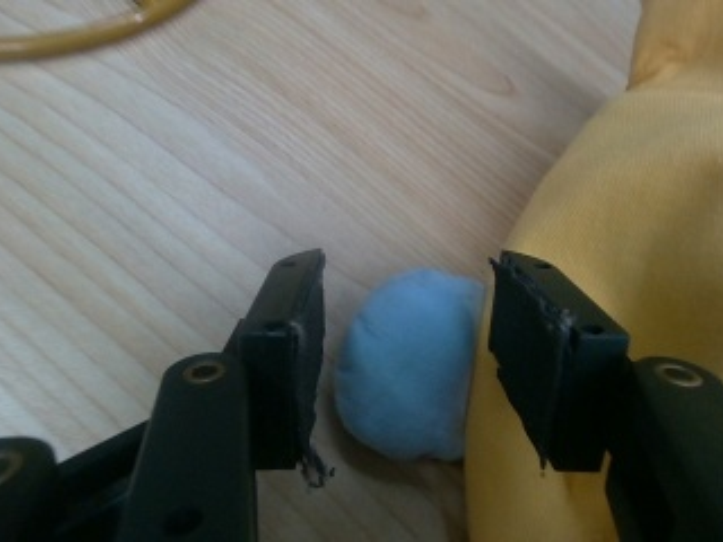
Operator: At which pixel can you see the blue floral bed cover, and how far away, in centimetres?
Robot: I can't find the blue floral bed cover in this picture.
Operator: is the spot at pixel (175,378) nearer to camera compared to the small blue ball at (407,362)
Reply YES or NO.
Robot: YES
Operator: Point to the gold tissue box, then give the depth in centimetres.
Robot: The camera can't see the gold tissue box from here.
